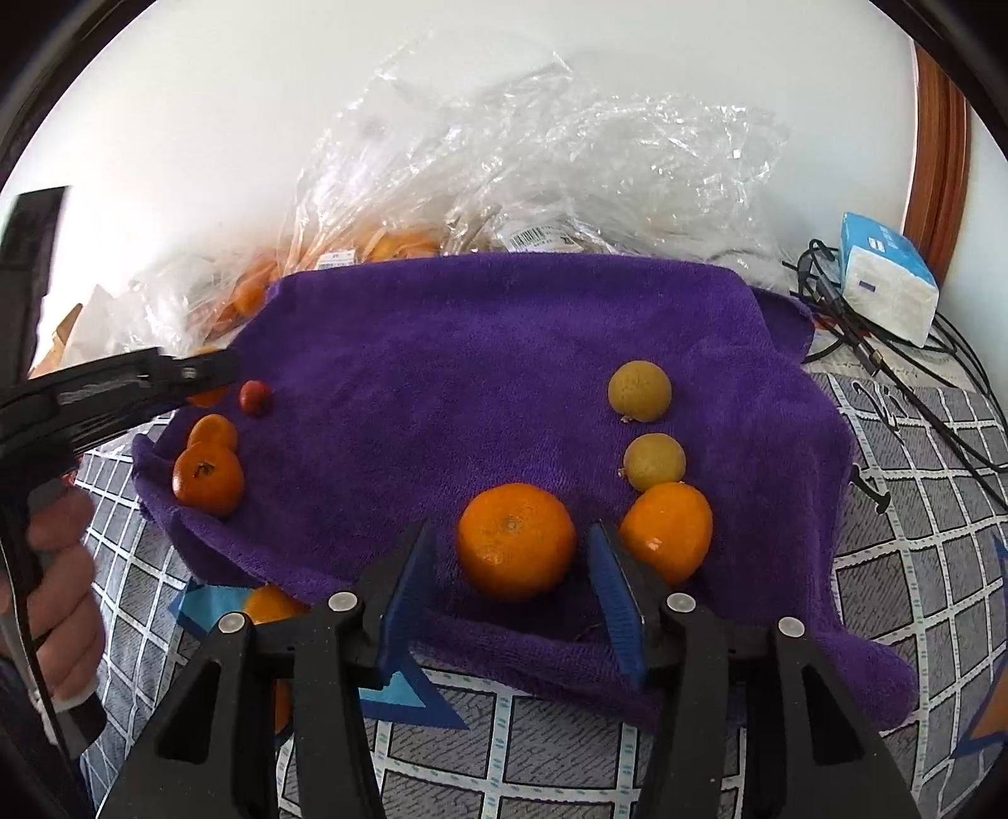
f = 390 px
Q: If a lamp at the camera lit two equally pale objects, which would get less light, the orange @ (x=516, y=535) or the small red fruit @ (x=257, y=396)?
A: the small red fruit
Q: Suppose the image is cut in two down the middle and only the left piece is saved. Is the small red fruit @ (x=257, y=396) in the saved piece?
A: yes
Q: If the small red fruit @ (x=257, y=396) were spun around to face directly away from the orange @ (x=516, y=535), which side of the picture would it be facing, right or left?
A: left
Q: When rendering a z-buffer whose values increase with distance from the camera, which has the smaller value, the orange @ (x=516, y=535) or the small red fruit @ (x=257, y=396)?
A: the orange
